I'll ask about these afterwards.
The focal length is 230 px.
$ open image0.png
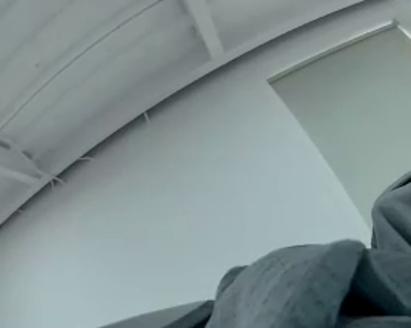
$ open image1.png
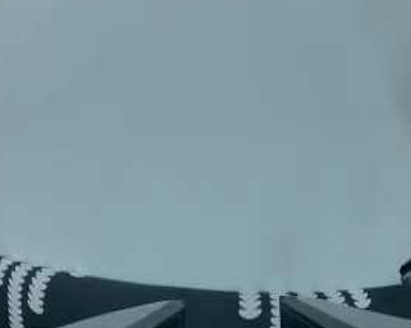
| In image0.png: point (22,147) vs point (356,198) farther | point (22,147) |
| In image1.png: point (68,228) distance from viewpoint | 0.49 m |
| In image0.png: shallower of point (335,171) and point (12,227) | point (335,171) |
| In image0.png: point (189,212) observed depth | 1.52 m |
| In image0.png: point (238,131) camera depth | 1.59 m |
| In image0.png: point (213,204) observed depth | 1.47 m |
